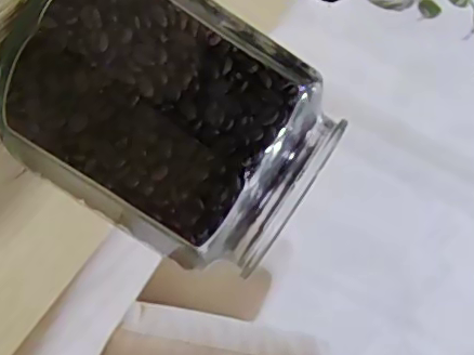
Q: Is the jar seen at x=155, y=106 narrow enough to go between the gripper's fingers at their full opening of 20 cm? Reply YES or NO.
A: YES.
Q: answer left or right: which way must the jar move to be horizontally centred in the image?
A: Right.
